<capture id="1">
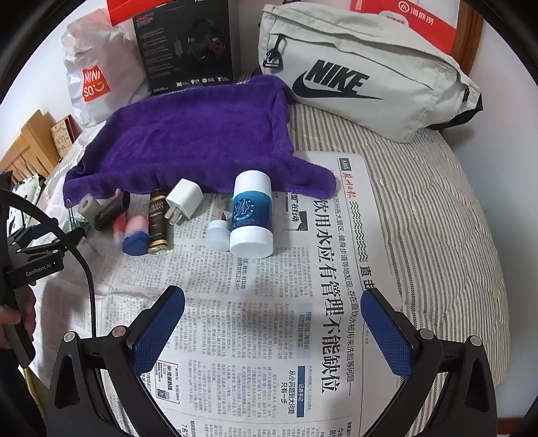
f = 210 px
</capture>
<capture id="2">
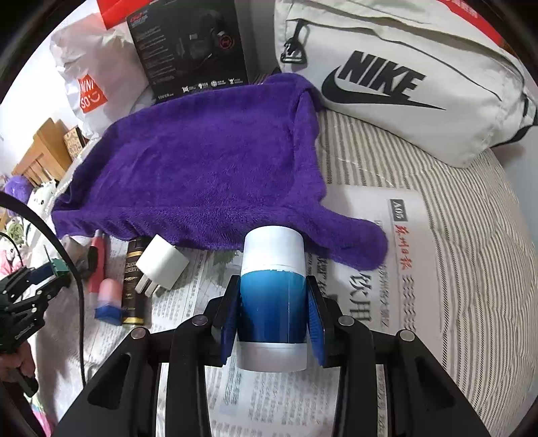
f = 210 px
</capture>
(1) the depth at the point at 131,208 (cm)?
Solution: About 13.5 cm
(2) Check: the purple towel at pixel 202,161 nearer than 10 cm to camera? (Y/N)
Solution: N
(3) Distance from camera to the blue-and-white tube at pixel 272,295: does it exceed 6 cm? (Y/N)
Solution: Y
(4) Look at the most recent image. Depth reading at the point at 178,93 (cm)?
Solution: About 31.9 cm
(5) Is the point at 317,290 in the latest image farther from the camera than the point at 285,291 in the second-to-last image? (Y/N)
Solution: N
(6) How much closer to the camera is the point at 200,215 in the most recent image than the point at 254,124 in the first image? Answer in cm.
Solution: 15.1 cm
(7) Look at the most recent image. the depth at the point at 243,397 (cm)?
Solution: About 9.4 cm
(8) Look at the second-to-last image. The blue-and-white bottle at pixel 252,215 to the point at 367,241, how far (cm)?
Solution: About 11.5 cm
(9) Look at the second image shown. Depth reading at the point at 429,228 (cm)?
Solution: About 13.3 cm
